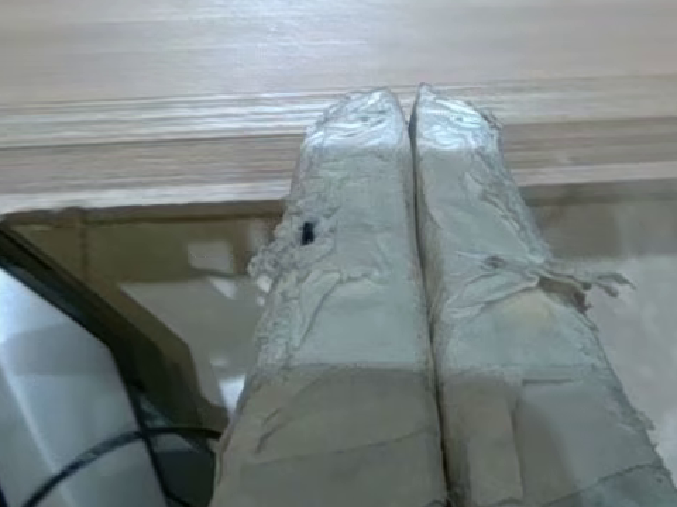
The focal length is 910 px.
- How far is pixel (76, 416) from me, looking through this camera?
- Approx. 0.533 m.
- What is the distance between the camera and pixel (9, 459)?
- Approx. 0.523 m.
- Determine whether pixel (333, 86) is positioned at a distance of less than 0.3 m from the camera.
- No.
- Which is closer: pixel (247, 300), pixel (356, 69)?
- Pixel (356, 69).
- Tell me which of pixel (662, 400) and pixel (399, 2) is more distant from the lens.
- Pixel (662, 400).
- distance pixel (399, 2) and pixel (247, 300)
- Approx. 0.342 m.
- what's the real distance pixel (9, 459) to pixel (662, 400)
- Approx. 0.557 m.
